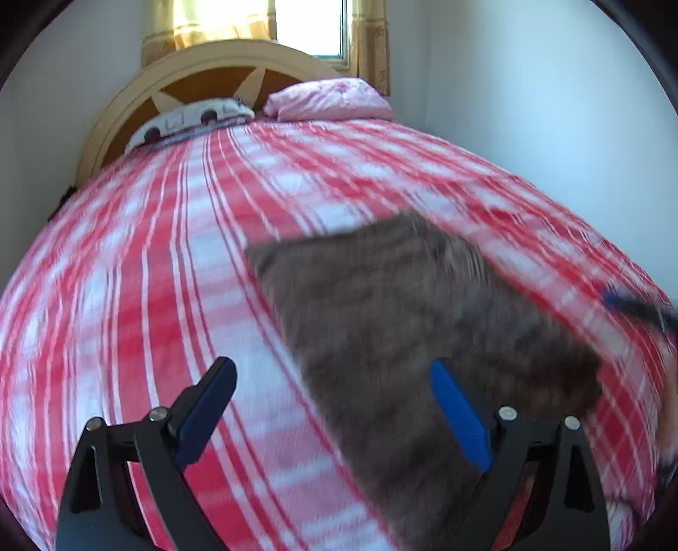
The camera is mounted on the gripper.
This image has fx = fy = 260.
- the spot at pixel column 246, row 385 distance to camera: 6.7 in
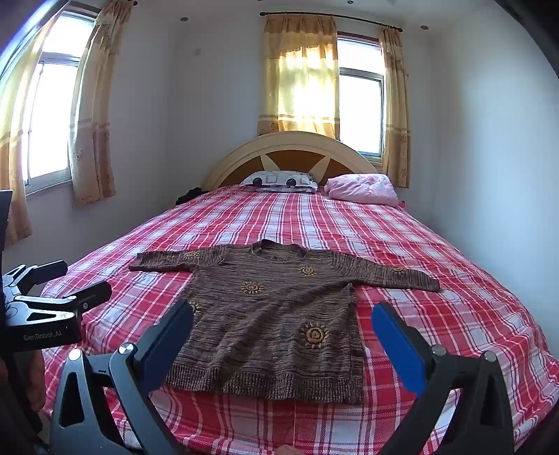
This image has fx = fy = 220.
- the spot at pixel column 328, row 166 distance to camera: 75.1 in
